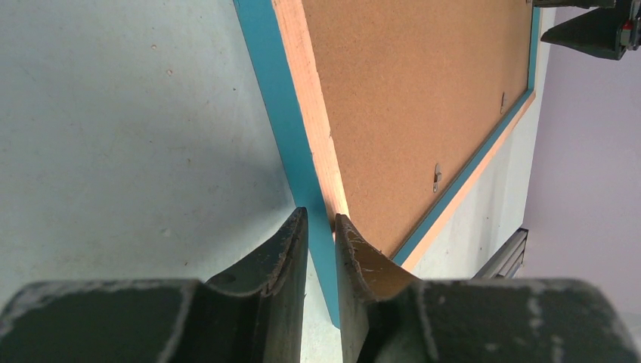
> Can you tell how far point (199, 270) is from the camera? In centimeters, please.
about 12.6 centimetres
> I'm trying to figure out if point (465, 153) or point (269, 47) is closer to the camera. Which?
point (269, 47)
> What is the true 3D distance from point (269, 47) to point (146, 82)? In centimeters, please.
about 4.4 centimetres
> Which one's nearer, point (229, 248) or point (388, 256)?
point (229, 248)
> Find the distance between point (146, 82) and the camera. In centimeters, please.
about 10.1 centimetres
> I'm wondering how far point (388, 256) is from point (199, 270). In centimeters, please.
about 13.7 centimetres
